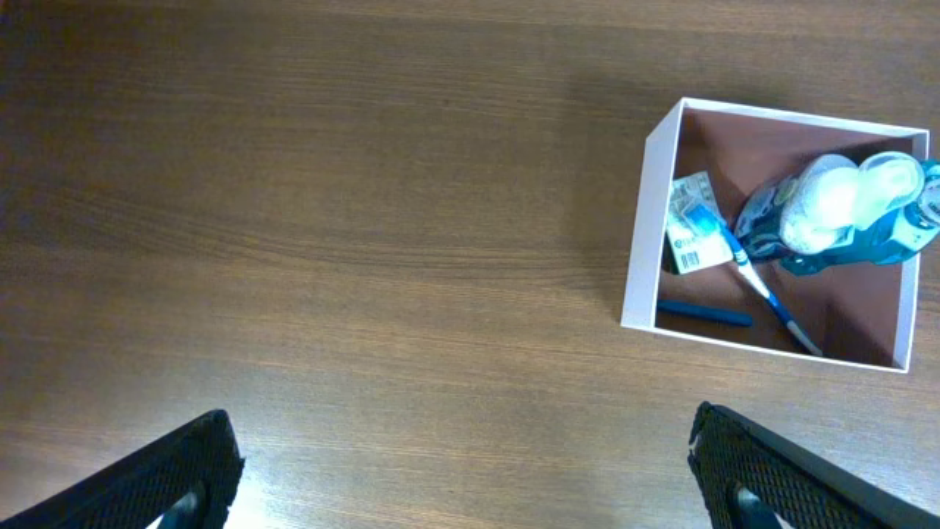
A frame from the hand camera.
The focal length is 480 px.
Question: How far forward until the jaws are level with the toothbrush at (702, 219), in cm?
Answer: Still 32.5 cm.

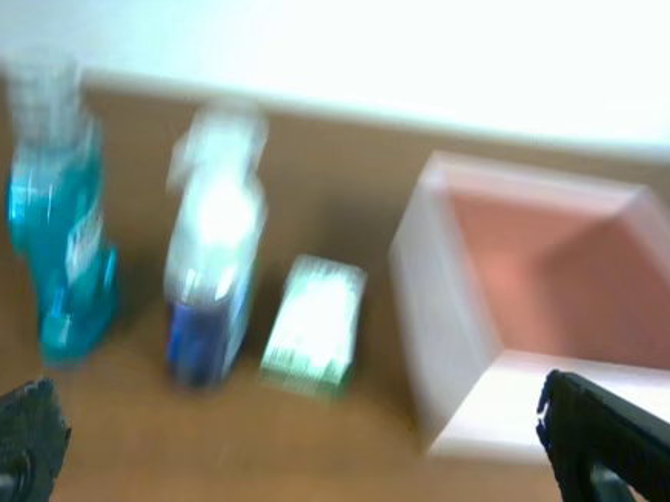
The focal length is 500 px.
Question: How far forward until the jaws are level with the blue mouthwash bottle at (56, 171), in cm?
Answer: Still 15.4 cm.

